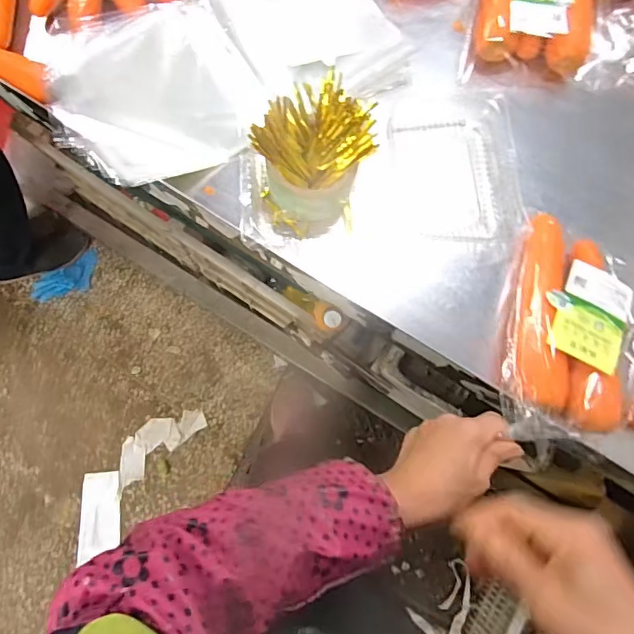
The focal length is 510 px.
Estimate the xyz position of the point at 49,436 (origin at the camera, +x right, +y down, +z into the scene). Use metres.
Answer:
(-0.692, 0.303, 1.289)

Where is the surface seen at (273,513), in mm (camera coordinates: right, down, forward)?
(-35, 148, 403)

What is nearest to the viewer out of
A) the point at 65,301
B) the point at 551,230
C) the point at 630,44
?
the point at 551,230

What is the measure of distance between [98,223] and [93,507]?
73.9 cm

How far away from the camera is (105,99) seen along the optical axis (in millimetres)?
543

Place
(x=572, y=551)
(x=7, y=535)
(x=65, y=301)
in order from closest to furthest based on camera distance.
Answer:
(x=572, y=551)
(x=7, y=535)
(x=65, y=301)

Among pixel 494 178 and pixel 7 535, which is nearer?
pixel 494 178

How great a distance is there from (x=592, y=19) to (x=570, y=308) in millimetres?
360

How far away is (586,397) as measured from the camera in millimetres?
484

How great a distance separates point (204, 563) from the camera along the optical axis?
35.3 cm

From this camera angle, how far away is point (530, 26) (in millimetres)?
573

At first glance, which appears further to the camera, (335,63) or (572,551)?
(335,63)

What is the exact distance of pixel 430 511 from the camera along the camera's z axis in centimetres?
42.6

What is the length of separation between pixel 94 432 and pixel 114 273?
0.428 metres

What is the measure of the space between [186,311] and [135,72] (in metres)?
0.894

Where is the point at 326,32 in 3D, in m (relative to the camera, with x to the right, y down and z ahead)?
(0.011, -0.342, 0.583)

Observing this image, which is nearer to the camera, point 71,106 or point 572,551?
point 572,551

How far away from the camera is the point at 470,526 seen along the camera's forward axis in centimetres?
39.0

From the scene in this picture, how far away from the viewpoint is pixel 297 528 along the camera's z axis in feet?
1.300

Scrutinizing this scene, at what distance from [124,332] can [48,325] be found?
0.208 meters

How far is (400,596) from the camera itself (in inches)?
48.72

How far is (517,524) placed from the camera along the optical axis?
0.373 metres

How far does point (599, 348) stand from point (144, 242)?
1.163 m
